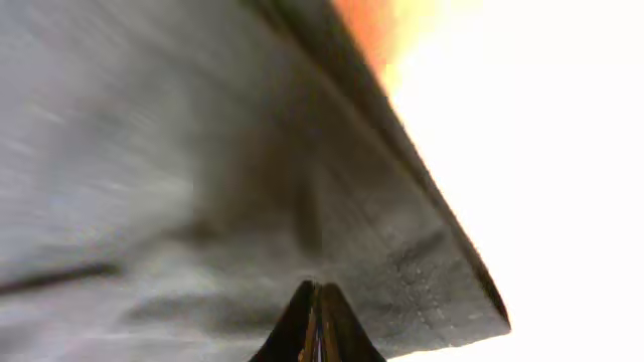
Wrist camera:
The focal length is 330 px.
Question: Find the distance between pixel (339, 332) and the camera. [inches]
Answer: 2.5 inches

